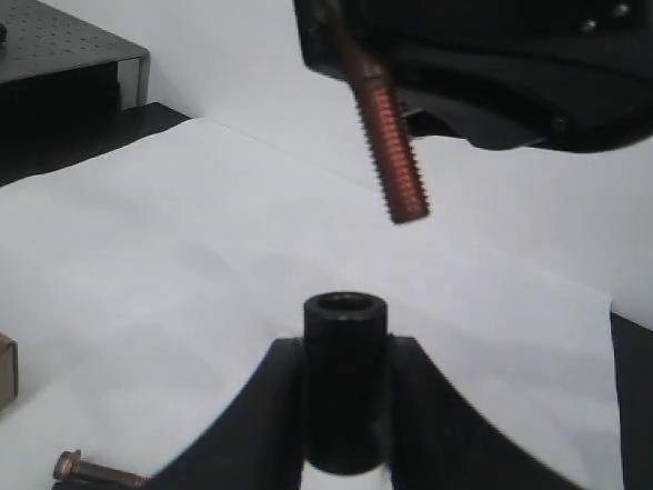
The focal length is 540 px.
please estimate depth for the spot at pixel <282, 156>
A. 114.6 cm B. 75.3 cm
B

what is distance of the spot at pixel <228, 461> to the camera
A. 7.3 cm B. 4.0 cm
A

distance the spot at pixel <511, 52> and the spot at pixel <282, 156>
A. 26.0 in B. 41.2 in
A

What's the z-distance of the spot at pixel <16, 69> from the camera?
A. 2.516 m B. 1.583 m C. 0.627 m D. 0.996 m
C

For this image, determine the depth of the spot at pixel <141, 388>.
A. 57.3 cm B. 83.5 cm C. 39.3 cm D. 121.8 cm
C

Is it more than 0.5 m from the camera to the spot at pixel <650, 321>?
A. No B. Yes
B

